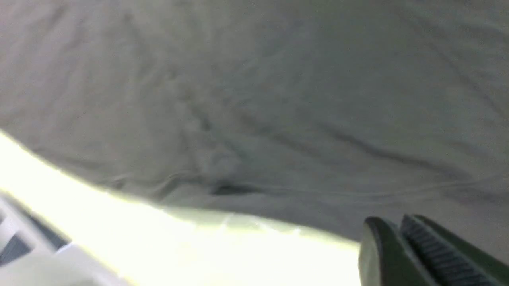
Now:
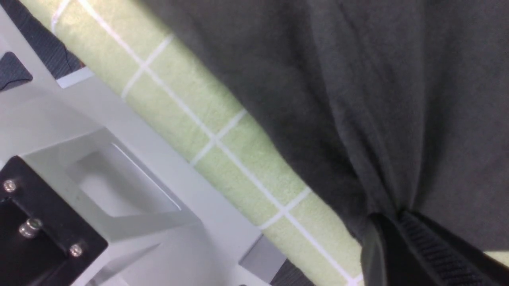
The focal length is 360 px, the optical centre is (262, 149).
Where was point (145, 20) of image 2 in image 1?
[87, 192]
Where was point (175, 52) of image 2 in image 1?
[104, 206]
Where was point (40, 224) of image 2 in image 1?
out of view
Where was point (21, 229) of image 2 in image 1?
out of view
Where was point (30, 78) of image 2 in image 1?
[29, 250]
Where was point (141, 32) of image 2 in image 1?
[85, 199]
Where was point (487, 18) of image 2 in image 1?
[258, 155]
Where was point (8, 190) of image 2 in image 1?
out of view
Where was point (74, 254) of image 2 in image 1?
out of view
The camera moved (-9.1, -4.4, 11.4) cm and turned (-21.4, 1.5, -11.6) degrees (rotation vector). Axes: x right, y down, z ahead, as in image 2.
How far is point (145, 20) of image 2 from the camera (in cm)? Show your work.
In image 1: (87, 192)
Lens distortion: small
Without the rotation = (87, 192) rotated by (21.4, -1.5, 11.6) degrees = (76, 16)
Parallax in x = 76 - 145 = -69 px
Pixels from centre = 76 - 262 = -186 px
Depth = (focal length * move right - pixels from centre * move ahead) / parallax = (360 * (-9.1) - (-186) * 11.4) / (-69) = (-3276 - (-2120.4)) / (-69) = -1155.6 / (-69) = 16.7 cm
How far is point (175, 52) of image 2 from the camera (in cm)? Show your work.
In image 1: (104, 206)
Lens distortion: small
Without the rotation = (104, 206) rotated by (21.4, -1.5, 11.6) degrees = (93, 35)
Parallax in x = 93 - 175 = -82 px
Pixels from centre = 93 - 262 = -169 px
Depth = (focal length * move right - pixels from centre * move ahead) / parallax = (360 * (-9.1) - (-169) * 11.4) / (-82) = (-3276 - (-1926.6)) / (-82) = -1349.4 / (-82) = 16.5 cm
